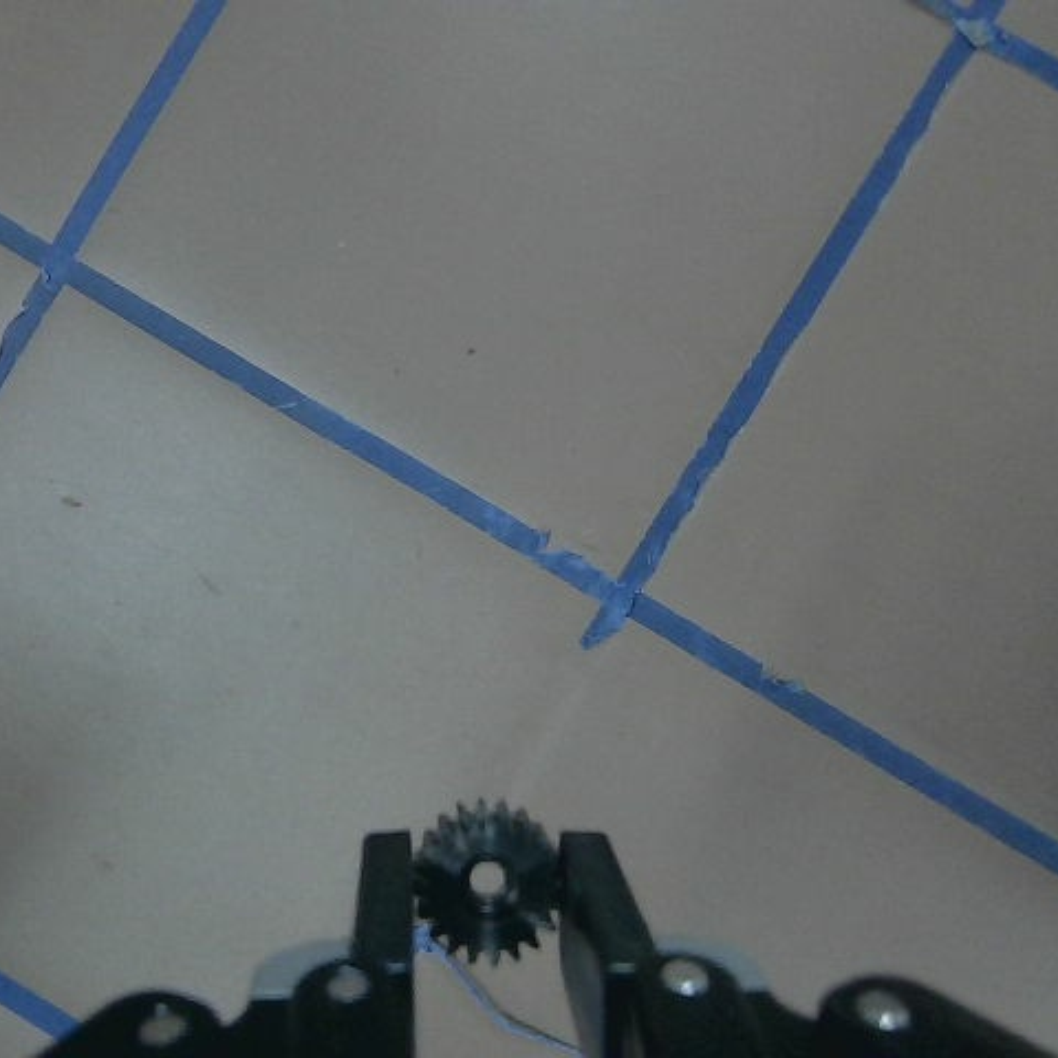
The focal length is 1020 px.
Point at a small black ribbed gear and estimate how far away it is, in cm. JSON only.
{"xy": [486, 924], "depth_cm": 14.3}
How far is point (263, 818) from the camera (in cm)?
37.1
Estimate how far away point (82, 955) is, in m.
0.37
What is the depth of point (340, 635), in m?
0.37
